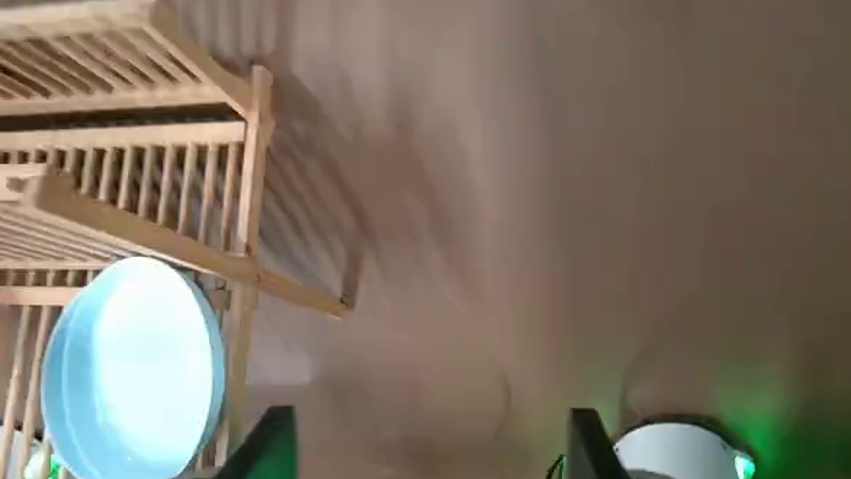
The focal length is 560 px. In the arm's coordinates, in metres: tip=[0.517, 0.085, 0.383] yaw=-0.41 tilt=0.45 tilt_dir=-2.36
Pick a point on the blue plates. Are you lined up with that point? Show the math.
Blue plates: pixel (134, 373)
Going straight down, the gripper lands at: (535, 63)
Offset right in the image ≈ -0.324 m
Offset up in the image ≈ -0.229 m
Image right, in the arm's axes = (cos(yaw), sin(yaw)) = (cos(-0.41), sin(-0.41)) = (0.917, -0.399)
Image up, in the arm's axes = (-sin(yaw), cos(yaw)) = (0.399, 0.917)
Move = offset right × image right + offset up × image up = -0.324 × (0.917, -0.399) + (-0.229) × (0.399, 0.917) = (-0.388, -0.081) m
Goal = tip + move = (0.517, 0.085) + (-0.388, -0.081) = (0.129, 0.004) m
Distance to move = √((-0.388)² + (-0.081)²) = 0.396 m
Lined up (within 0.02 m)? 0.396 ≥ 0.02, so no
